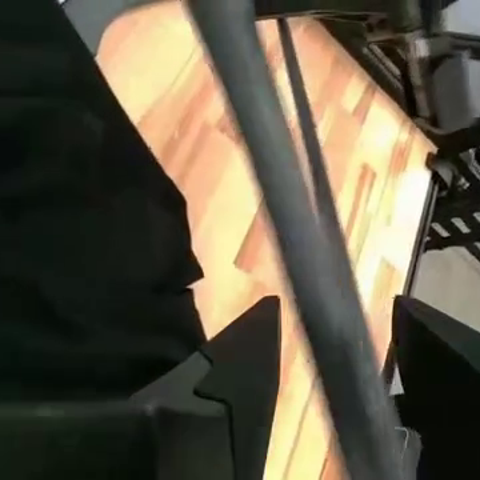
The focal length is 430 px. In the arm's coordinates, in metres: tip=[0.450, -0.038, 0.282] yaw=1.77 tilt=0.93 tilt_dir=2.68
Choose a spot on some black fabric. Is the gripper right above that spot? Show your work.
Black fabric: at (36, 268)
Going straight down, the gripper lands at: (108, 361)
Error right in the picture ≈ -0.046 m
Error up in the picture ≈ 0.049 m
Picture right, in the arm's axes = (cos(yaw), sin(yaw)) = (cos(1.77), sin(1.77)) = (-0.198, 0.980)
Picture up, in the arm's axes = (-sin(yaw), cos(yaw)) = (-0.980, -0.198)
Move = error right · picture right + error up · picture up = -0.046 · (-0.198, 0.980) + 0.049 · (-0.980, -0.198) = (-0.039, -0.055) m
Target = tip + move = (0.450, -0.038) + (-0.039, -0.055) = (0.411, -0.093) m
Length of the move = √((-0.039)² + (-0.055)²) = 0.067 m
Lined up (within 0.02 m)? 0.067 ≥ 0.02, so no
